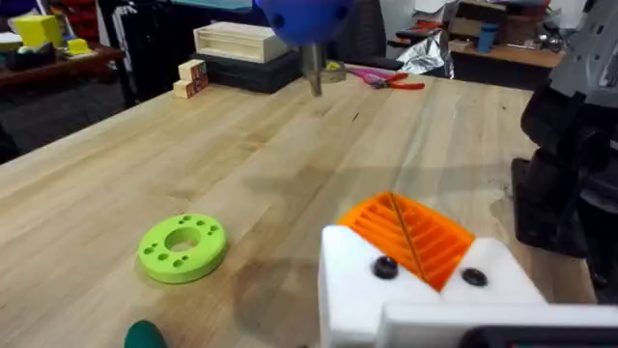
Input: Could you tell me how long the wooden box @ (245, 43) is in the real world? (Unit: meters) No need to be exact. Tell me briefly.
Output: Looks like 0.22m.
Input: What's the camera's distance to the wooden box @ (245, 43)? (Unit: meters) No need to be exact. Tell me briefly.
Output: Somewhere near 0.77m.
